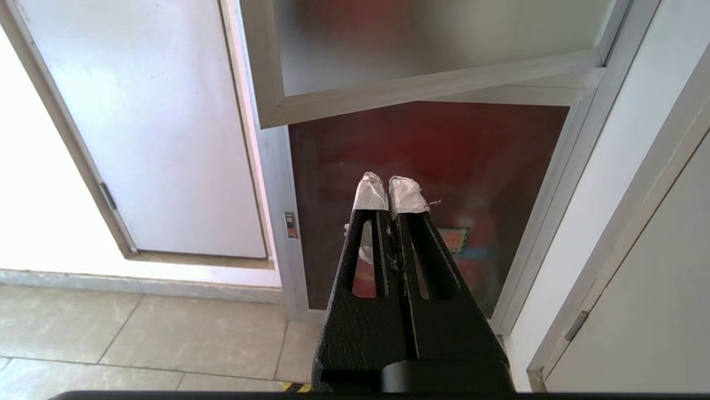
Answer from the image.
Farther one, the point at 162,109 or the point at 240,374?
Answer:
the point at 240,374
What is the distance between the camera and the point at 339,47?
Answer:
42.4cm
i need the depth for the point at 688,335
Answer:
49.3cm
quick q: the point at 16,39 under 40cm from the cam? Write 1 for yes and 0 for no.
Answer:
0
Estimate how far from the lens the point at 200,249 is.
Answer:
130.1cm
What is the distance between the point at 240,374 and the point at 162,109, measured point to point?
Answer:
84.4cm
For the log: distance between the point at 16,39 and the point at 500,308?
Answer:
144.6cm
